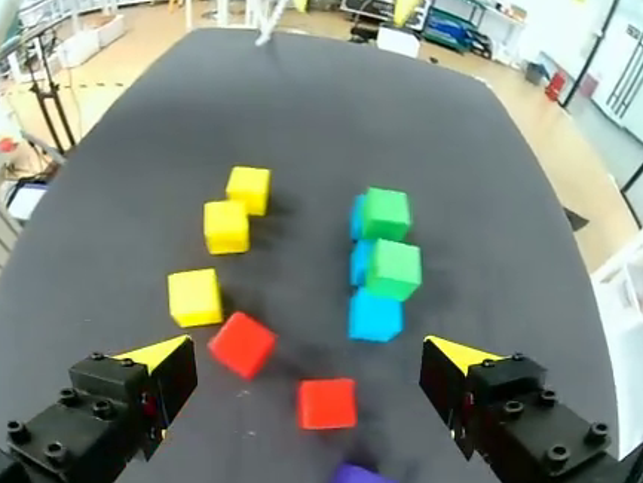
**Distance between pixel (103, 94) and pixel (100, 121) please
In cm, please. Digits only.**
200.0

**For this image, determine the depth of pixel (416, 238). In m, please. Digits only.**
0.290

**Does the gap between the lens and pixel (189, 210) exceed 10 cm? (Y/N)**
Y.

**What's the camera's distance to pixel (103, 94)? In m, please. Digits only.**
1.630

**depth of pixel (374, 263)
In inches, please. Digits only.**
7.9

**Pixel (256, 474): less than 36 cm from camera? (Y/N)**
Y.

